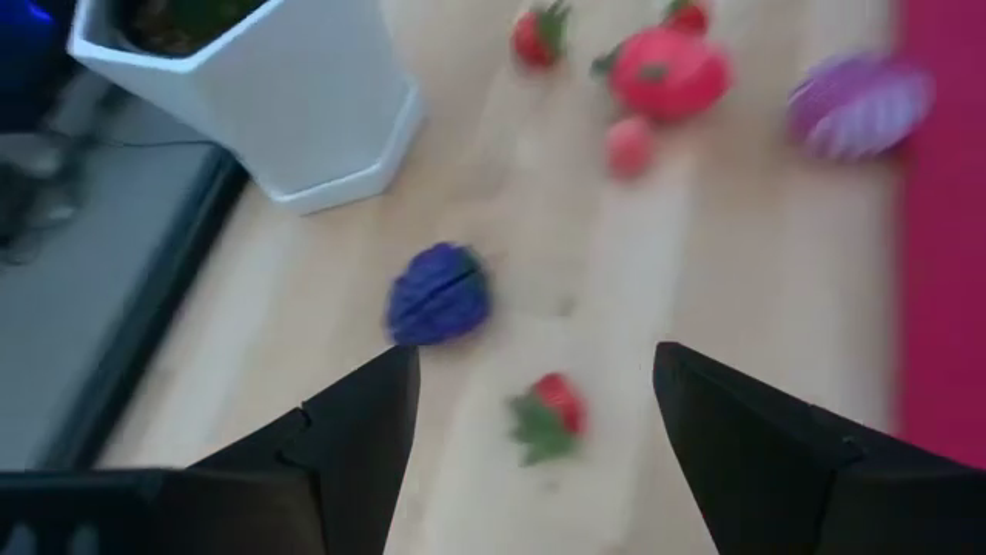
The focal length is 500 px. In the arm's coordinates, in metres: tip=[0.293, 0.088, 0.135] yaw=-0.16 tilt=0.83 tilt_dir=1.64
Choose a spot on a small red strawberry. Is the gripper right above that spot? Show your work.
Small red strawberry: pixel (547, 415)
Where the gripper would land: (592, 451)
Gap right in the picture ≈ -0.016 m
Gap up in the picture ≈ 0.012 m
Picture right, in the arm's axes = (cos(yaw), sin(yaw)) = (cos(-0.16), sin(-0.16)) = (0.987, -0.159)
Picture up, in the arm's axes = (-sin(yaw), cos(yaw)) = (0.159, 0.987)
Move = gap right × picture right + gap up × picture up = -0.016 × (0.987, -0.159) + 0.012 × (0.159, 0.987) = (-0.014, 0.014) m
Target = tip + move = (0.293, 0.088) + (-0.014, 0.014) = (0.279, 0.102) m
Distance to move = √((-0.014)² + 0.014²) = 0.01980 m
Lined up (within 0.02 m)? 0.01980 < 0.02, so yes
